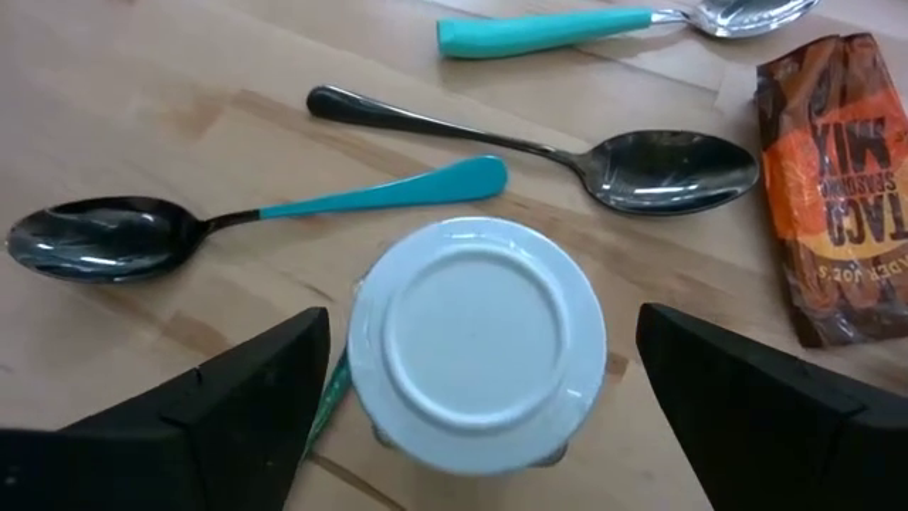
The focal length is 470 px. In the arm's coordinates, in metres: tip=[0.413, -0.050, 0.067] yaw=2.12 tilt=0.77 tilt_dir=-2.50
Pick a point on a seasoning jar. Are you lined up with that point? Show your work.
Seasoning jar: at (475, 341)
Where the gripper would land if it went straight down: (496, 331)
Error right in the picture ≈ -0.004 m
Error up in the picture ≈ -0.009 m
Picture right, in the arm's axes = (cos(yaw), sin(yaw)) = (cos(2.12), sin(2.12)) = (-0.522, 0.853)
Picture up, in the arm's axes = (-sin(yaw), cos(yaw)) = (-0.853, -0.522)
Move = error right × picture right + error up × picture up = -0.004 × (-0.522, 0.853) + (-0.009) × (-0.853, -0.522) = (0.010, 0.001) m
Target = tip + move = (0.413, -0.050) + (0.010, 0.001) = (0.423, -0.049) m
Distance to move = √(0.010² + 0.001²) = 0.010 m
Lined up (within 0.02 m)? 0.010 < 0.02, so yes
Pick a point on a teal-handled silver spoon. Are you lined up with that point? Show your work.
Teal-handled silver spoon: at (596, 26)
Where the gripper would land if it went straight down: (496, 331)
Error right in the picture ≈ 0.056 m
Error up in the picture ≈ 0.171 m
Picture right, in the arm's axes = (cos(yaw), sin(yaw)) = (cos(2.12), sin(2.12)) = (-0.522, 0.853)
Picture up, in the arm's axes = (-sin(yaw), cos(yaw)) = (-0.853, -0.522)
Move = error right × picture right + error up × picture up = 0.056 × (-0.522, 0.853) + 0.171 × (-0.853, -0.522) = (-0.175, -0.041) m
Target = tip + move = (0.413, -0.050) + (-0.175, -0.041) = (0.238, -0.091) m
Distance to move = √((-0.175)² + (-0.041)²) = 0.180 m
Lined up (within 0.02 m)? 0.180 ≥ 0.02, so no
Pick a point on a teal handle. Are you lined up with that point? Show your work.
Teal handle: at (443, 182)
Where the gripper would land if it went straight down: (496, 331)
Error right in the picture ≈ -0.021 m
Error up in the picture ≈ 0.086 m
Picture right, in the arm's axes = (cos(yaw), sin(yaw)) = (cos(2.12), sin(2.12)) = (-0.522, 0.853)
Picture up, in the arm's axes = (-sin(yaw), cos(yaw)) = (-0.853, -0.522)
Move = error right × picture right + error up × picture up = -0.021 × (-0.522, 0.853) + 0.086 × (-0.853, -0.522) = (-0.062, -0.063) m
Target = tip + move = (0.413, -0.050) + (-0.062, -0.063) = (0.351, -0.113) m
Distance to move = √((-0.062)² + (-0.063)²) = 0.088 m
Lined up (within 0.02 m)? 0.088 ≥ 0.02, so no
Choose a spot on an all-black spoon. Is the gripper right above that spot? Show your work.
All-black spoon: at (667, 172)
Where the gripper would land if it went straight down: (496, 331)
Error right in the picture ≈ 0.070 m
Error up in the picture ≈ 0.076 m
Picture right, in the arm's axes = (cos(yaw), sin(yaw)) = (cos(2.12), sin(2.12)) = (-0.522, 0.853)
Picture up, in the arm's axes = (-sin(yaw), cos(yaw)) = (-0.853, -0.522)
Move = error right × picture right + error up × picture up = 0.070 × (-0.522, 0.853) + 0.076 × (-0.853, -0.522) = (-0.101, 0.020) m
Target = tip + move = (0.413, -0.050) + (-0.101, 0.020) = (0.312, -0.030) m
Distance to move = √((-0.101)² + 0.020²) = 0.103 m
Lined up (within 0.02 m)? 0.103 ≥ 0.02, so no
